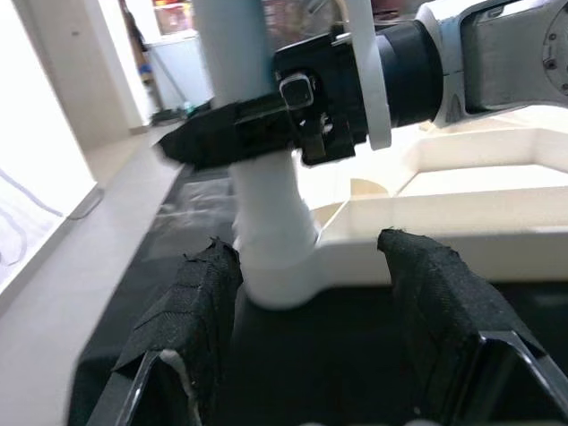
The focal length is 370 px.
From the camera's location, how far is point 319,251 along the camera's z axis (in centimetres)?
24.4

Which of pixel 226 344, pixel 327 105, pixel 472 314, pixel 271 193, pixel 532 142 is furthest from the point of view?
pixel 532 142

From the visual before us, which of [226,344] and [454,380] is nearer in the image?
[454,380]

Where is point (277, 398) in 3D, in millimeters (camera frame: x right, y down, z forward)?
(-3, 104, 205)

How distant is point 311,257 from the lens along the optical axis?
24.1 centimetres

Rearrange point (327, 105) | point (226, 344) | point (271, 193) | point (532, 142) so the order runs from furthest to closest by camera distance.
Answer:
point (532, 142), point (271, 193), point (327, 105), point (226, 344)

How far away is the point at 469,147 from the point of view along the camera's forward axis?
0.359 meters

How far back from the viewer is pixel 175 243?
31.7cm

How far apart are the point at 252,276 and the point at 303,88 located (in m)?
0.131

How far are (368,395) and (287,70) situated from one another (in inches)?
6.93

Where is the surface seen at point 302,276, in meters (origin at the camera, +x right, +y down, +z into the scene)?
(0.012, 0.042, 0.238)

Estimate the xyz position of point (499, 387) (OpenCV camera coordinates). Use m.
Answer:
(0.036, 0.029, 0.060)

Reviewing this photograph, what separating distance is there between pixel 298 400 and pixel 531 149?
12.40 inches

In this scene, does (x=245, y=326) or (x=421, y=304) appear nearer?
(x=421, y=304)

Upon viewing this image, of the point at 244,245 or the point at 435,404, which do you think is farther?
the point at 244,245

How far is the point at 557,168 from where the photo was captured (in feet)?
1.080

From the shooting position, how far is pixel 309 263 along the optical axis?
241mm

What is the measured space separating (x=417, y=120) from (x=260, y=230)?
4.45 inches

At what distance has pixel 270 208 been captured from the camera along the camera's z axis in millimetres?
223

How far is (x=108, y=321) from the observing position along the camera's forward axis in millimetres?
249

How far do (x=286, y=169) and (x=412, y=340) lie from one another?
14.3cm

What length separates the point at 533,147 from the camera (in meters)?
0.343

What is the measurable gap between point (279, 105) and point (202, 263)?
0.346ft
